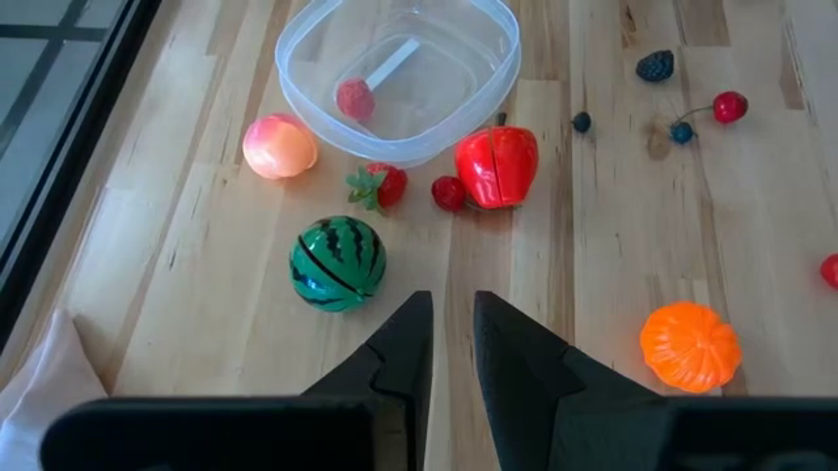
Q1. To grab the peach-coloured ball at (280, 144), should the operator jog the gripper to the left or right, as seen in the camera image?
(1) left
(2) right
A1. 1

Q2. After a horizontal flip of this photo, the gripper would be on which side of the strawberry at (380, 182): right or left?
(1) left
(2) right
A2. 1

